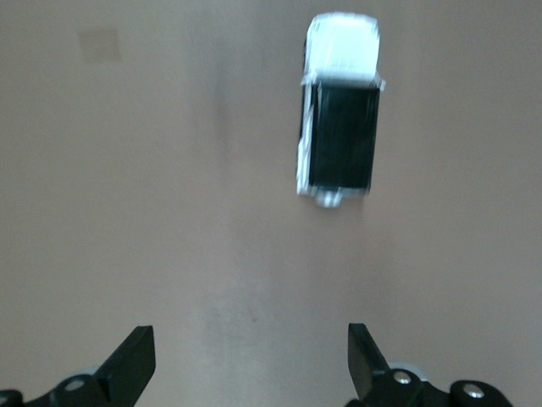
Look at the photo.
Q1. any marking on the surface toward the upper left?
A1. Yes, there's a faint, slightly darker square patch there.

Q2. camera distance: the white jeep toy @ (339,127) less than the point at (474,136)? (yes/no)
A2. yes

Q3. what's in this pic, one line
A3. A white and black object that looks like a toy vehicle lies on a plain beige-grey surface, with two black gripper fingers at the bottom of the frame.

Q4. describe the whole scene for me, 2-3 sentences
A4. The camera looks down at a mostly bare beige-grey surface with some soft reflections. A slightly blurry white and black item, apparently a toy vehicle, sits right of centre near the top. The gripper's two black fingers, with visible screws, reach in from the bottom corners.

